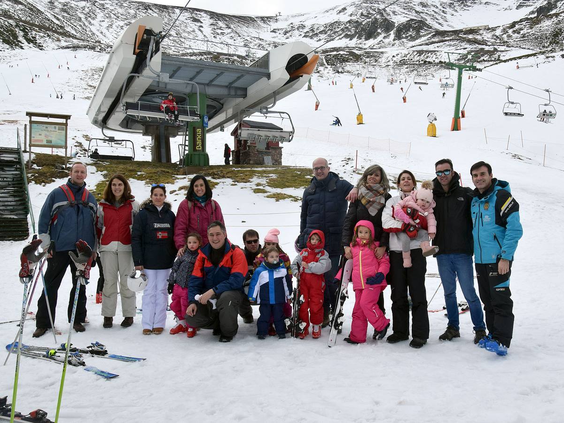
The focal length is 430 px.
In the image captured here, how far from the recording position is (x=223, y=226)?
4.72m

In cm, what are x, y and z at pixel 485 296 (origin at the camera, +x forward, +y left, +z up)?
(410, -196, -82)

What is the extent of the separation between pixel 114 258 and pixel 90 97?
44.4 meters

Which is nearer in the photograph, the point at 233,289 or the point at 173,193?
the point at 233,289

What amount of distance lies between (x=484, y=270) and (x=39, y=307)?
4.51 m

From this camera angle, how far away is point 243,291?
4739 millimetres

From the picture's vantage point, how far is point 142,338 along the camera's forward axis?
4488mm

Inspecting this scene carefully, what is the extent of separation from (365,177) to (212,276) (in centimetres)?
197

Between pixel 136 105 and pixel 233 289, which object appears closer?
pixel 233 289

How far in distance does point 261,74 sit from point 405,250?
1292 cm

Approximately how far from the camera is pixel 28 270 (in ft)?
10.3

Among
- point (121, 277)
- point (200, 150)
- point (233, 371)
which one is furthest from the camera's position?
point (200, 150)

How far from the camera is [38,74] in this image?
173ft

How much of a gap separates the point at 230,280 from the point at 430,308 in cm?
307

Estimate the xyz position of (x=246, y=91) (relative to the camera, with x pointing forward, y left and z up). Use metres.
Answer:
(17.68, 1.45, 4.98)

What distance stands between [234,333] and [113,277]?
5.22ft

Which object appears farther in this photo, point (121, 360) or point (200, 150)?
point (200, 150)

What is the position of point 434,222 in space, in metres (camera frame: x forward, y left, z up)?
(4.18, -1.50, -0.10)

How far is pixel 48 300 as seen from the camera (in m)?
4.41

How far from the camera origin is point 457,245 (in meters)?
4.19

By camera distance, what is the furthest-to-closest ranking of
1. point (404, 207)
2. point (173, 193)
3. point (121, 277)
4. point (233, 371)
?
point (173, 193) → point (121, 277) → point (404, 207) → point (233, 371)

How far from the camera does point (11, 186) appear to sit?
11.9 meters

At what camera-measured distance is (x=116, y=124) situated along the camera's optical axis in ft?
68.5
